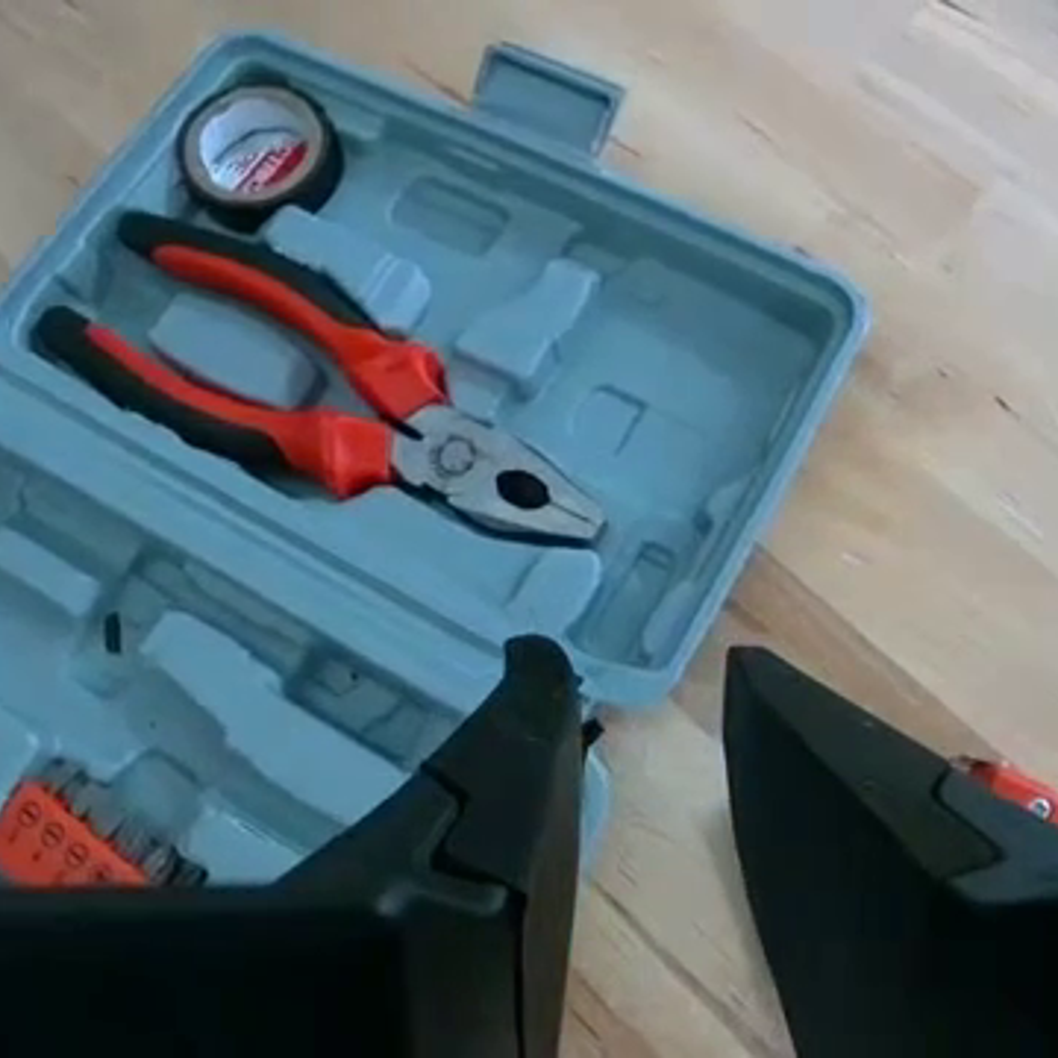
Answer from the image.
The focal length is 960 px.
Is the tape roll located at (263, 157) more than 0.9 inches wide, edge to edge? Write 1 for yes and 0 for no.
1
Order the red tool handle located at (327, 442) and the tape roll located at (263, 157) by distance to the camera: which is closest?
The red tool handle
